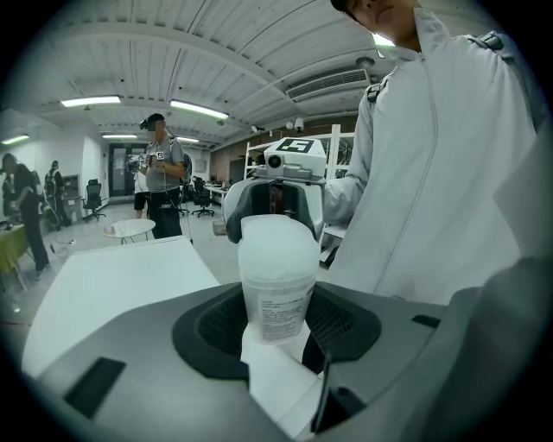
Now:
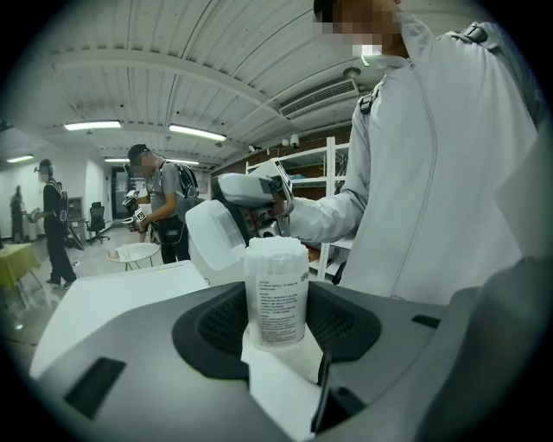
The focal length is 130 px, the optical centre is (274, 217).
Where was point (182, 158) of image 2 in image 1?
[182, 135]
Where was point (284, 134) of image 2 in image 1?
[289, 117]
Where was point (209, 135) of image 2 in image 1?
[211, 113]
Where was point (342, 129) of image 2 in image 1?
[349, 118]
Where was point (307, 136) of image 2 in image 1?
[312, 121]
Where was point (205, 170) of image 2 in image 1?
[204, 148]
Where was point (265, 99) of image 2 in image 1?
[272, 79]
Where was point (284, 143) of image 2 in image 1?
[288, 126]
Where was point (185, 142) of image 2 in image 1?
[186, 118]
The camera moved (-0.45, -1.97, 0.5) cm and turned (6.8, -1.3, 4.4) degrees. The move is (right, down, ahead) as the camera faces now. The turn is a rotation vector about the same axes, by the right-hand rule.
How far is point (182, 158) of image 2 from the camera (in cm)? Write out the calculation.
In image 1: (182, 135)
Lens distortion: too large to triangulate
Depth ~ 433.6 cm
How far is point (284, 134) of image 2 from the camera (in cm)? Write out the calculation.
In image 1: (289, 117)
Lens distortion: too large to triangulate
Depth ~ 315.5 cm
